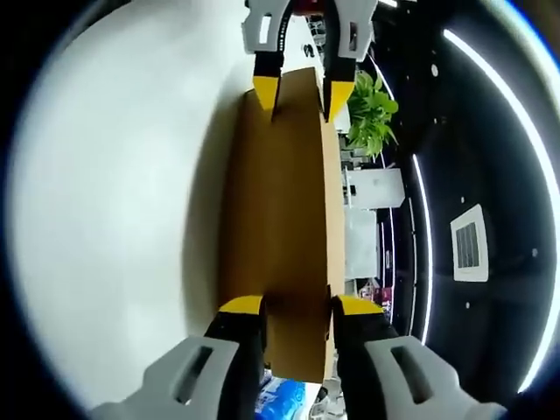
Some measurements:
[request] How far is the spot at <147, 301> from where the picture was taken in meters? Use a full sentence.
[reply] The spot at <147, 301> is at a depth of 0.08 m.
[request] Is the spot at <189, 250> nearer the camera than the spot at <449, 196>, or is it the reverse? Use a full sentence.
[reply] Comparing the spot at <189, 250> and the spot at <449, 196>, the smaller distance from the camera belongs to the spot at <189, 250>.
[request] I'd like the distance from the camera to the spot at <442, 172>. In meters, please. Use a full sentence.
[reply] The spot at <442, 172> appears at a camera distance of 2.52 m.
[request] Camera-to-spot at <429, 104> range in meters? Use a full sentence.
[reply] The scene depth at the spot at <429, 104> is 2.34 m.
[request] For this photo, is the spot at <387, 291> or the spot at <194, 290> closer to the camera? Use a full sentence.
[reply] Of the spot at <387, 291> and the spot at <194, 290>, the camera is closer to the spot at <194, 290>.
